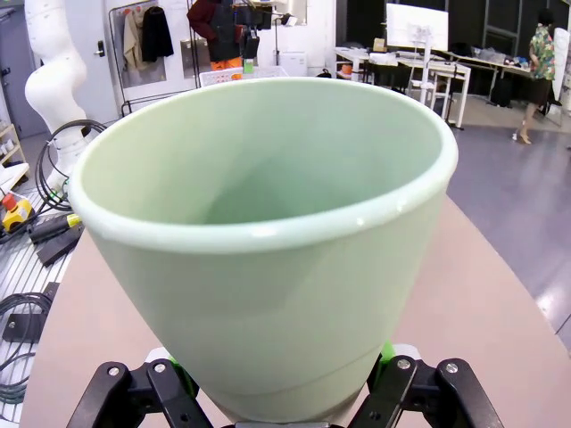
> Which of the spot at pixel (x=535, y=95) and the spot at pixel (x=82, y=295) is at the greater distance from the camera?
the spot at pixel (x=535, y=95)
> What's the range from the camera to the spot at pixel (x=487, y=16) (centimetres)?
about 340cm
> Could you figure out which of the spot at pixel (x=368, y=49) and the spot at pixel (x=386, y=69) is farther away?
the spot at pixel (x=368, y=49)
